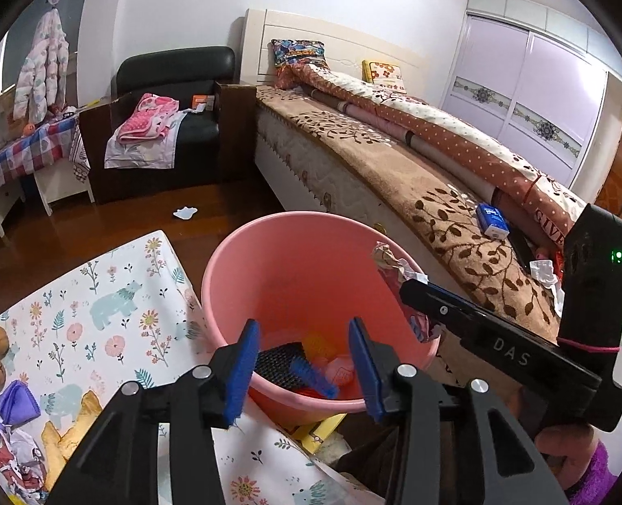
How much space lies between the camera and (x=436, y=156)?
0.612m

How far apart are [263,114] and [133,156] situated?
25.63 inches

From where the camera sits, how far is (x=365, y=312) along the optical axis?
326 mm

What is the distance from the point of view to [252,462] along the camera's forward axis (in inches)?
4.96

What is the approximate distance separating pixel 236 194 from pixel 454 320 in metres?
1.227

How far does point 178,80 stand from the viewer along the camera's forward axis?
1.118 meters

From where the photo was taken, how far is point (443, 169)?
1.999 feet

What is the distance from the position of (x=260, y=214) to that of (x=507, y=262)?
39.04 inches

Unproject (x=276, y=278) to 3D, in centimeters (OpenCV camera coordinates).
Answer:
(-4.5, 3.4, 32.2)

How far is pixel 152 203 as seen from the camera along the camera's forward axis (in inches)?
42.08

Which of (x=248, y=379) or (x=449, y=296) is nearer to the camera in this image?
(x=248, y=379)

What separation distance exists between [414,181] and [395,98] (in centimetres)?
46.9

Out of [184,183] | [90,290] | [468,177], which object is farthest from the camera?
[184,183]

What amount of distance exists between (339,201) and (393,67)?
182.6 centimetres

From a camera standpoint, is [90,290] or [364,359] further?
[90,290]

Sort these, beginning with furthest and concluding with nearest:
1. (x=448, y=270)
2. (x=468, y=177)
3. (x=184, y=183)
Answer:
(x=184, y=183), (x=468, y=177), (x=448, y=270)

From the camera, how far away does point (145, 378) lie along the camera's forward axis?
0.505 feet

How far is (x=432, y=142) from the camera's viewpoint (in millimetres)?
601

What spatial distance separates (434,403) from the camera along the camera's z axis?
0.189 ft

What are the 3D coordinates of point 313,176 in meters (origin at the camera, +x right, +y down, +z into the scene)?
(0.009, -0.238, 0.762)

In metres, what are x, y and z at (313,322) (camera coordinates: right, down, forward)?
(0.004, 0.109, 0.381)

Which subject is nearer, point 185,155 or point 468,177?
point 468,177

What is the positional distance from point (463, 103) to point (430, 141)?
2442mm
